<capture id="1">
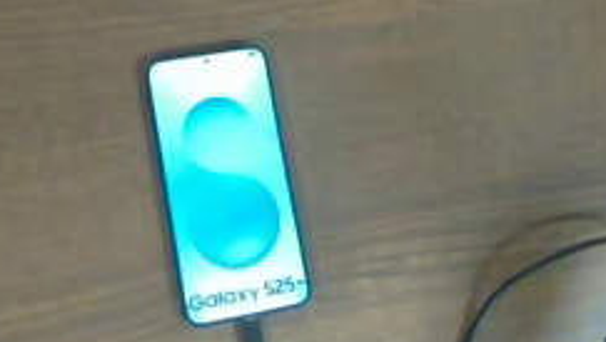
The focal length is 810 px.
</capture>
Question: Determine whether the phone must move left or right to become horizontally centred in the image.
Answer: Right.

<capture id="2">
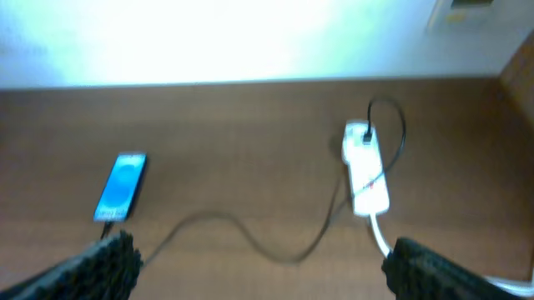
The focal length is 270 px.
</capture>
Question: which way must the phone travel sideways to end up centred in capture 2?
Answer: Right.

